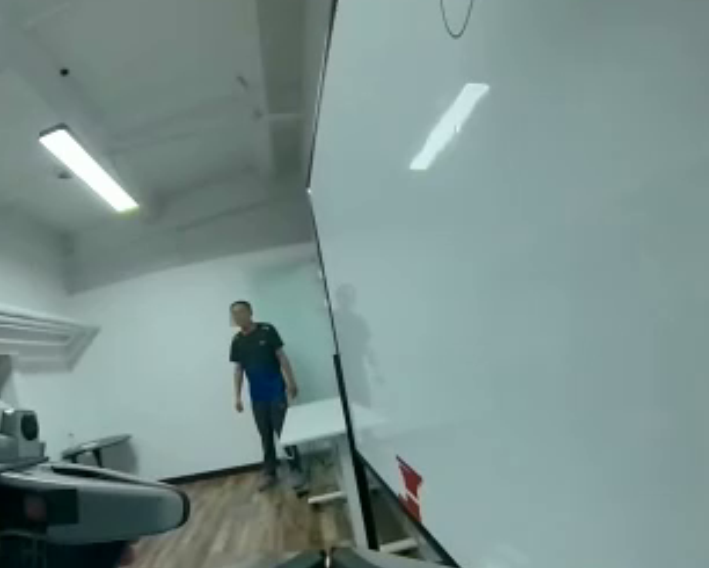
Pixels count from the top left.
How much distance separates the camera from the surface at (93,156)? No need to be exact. 211cm
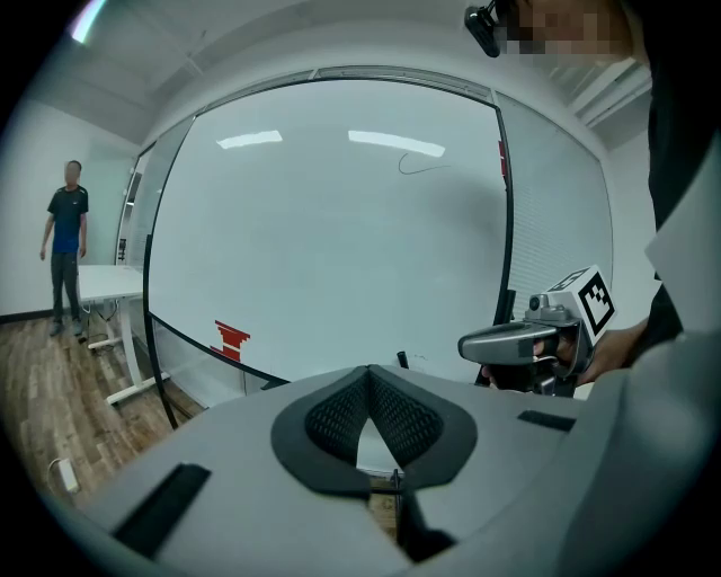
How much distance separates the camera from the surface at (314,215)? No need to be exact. 35cm
